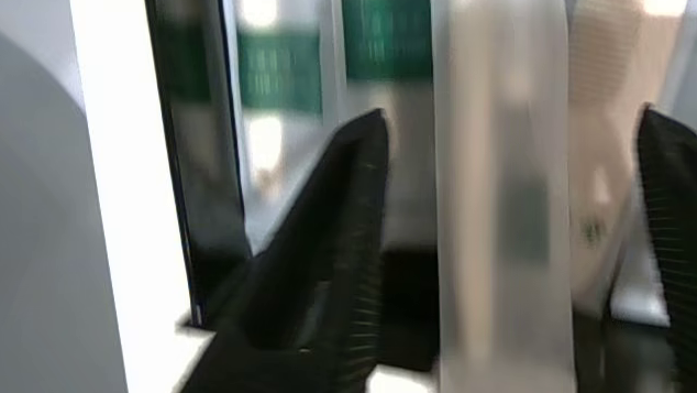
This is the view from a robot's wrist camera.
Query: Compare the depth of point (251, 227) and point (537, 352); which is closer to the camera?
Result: Point (537, 352).
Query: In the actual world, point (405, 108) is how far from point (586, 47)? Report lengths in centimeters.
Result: 5.4 centimeters.
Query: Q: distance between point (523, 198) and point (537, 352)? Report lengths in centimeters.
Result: 4.9 centimeters.
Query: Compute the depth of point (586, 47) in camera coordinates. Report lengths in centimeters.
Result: 18.6 centimeters.
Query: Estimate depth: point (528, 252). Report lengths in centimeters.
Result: 20.5 centimeters.
